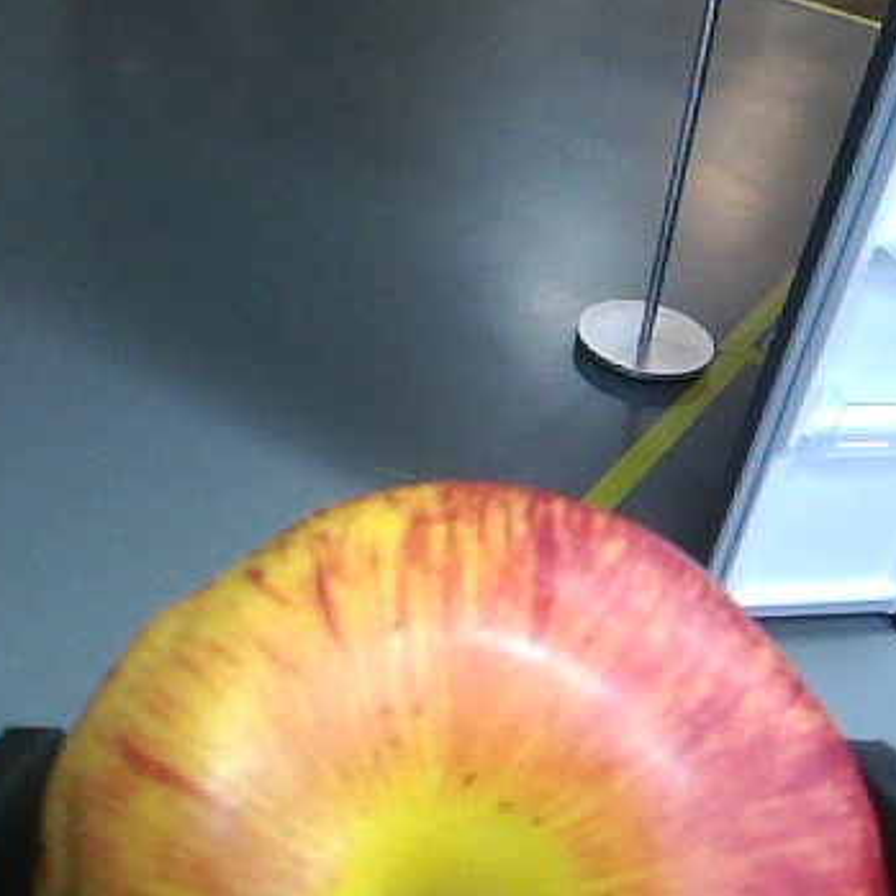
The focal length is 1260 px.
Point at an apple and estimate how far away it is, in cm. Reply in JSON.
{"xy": [458, 807], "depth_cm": 9.5}
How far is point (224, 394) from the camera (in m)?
2.183
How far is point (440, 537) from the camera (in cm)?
10.4
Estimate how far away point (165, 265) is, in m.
2.496
